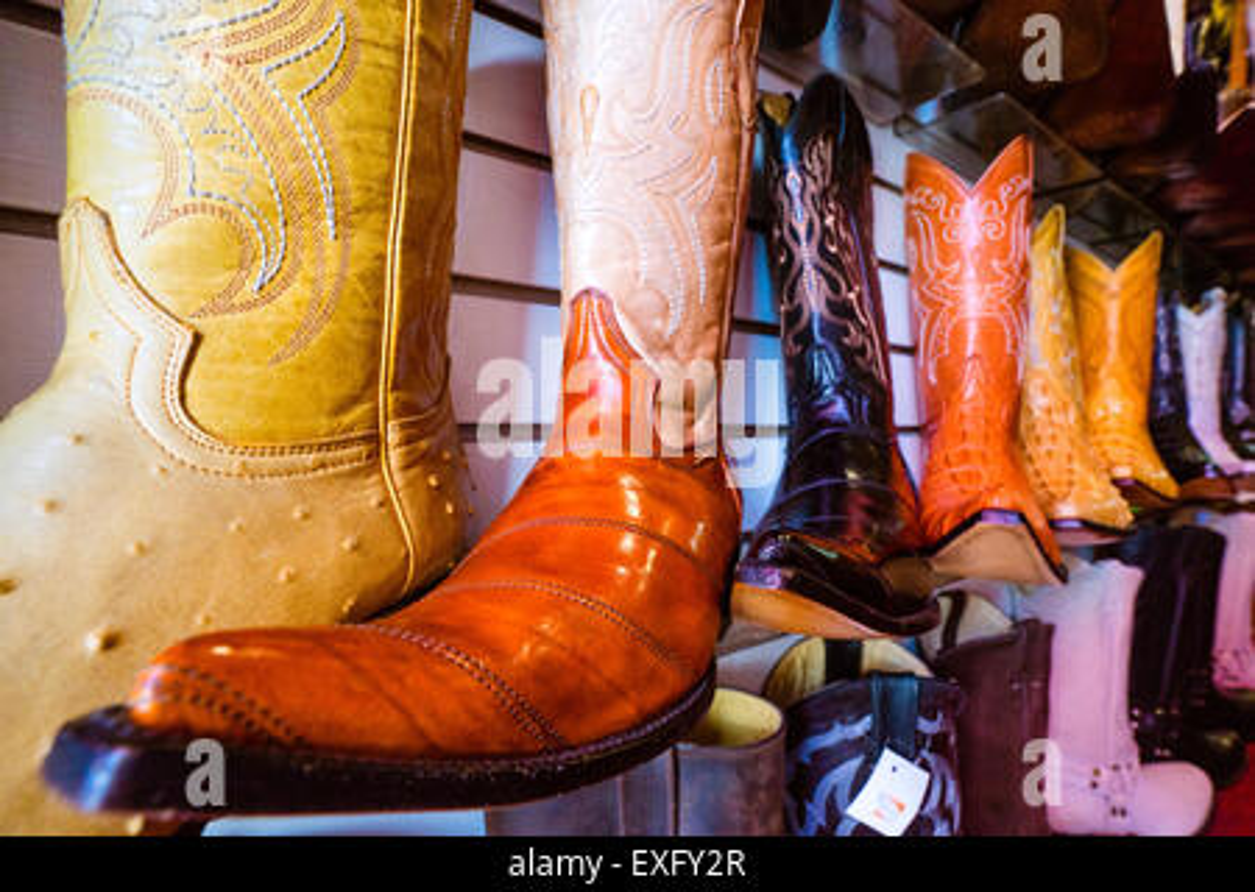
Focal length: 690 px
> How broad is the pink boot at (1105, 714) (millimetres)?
90 millimetres
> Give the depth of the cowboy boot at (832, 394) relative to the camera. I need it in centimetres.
50.9 centimetres
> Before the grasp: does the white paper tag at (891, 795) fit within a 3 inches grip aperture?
Yes
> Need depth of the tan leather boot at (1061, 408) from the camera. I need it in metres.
0.682 metres
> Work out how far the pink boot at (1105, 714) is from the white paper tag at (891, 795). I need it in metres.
0.418 metres
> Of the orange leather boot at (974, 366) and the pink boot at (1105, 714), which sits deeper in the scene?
The pink boot
